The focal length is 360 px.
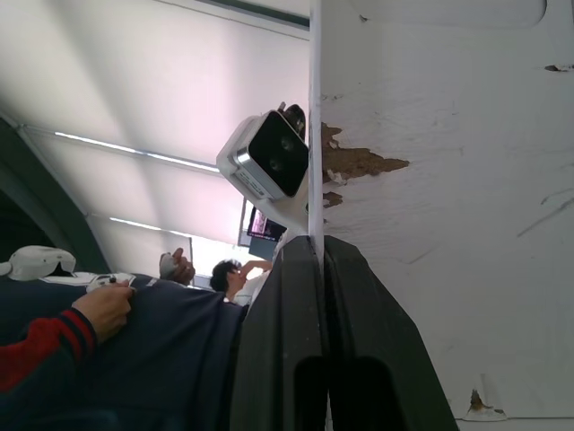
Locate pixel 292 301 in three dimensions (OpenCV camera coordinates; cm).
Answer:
(0.2, 1.7, 6.8)

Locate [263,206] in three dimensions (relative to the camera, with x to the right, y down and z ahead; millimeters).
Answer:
(-12, -5, 222)

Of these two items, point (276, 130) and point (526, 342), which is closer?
point (526, 342)

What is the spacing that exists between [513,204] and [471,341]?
47mm

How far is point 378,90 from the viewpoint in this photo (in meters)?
0.128

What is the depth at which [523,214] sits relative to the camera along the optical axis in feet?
0.374

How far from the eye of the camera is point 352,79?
12.9 cm

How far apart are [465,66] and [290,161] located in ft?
0.352

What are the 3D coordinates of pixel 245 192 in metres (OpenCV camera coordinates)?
(-0.022, -0.014, 0.216)

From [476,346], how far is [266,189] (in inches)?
5.42

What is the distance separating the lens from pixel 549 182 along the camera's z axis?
0.383 feet

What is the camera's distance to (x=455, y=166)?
120mm

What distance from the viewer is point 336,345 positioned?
0.065 meters

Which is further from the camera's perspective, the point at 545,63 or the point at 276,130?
the point at 276,130

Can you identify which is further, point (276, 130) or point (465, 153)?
point (276, 130)

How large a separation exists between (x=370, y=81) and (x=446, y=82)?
0.029 meters

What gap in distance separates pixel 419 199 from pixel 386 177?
0.042 feet

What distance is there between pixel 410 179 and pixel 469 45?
6.5 cm

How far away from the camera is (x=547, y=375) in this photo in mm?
98

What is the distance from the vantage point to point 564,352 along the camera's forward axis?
0.328ft

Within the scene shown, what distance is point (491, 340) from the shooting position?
0.334 feet
